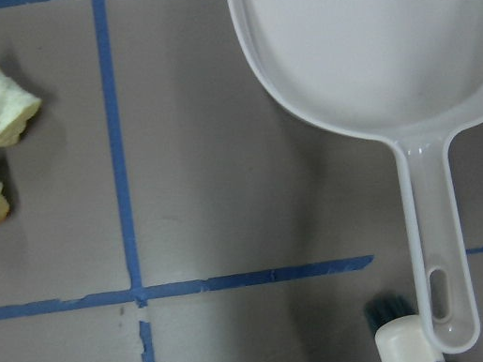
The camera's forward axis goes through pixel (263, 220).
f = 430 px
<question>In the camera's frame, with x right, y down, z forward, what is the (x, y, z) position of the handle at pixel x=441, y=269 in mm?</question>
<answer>(106, 29, 260)</answer>
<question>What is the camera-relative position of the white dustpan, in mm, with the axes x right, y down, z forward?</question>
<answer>(105, -112, 326)</answer>
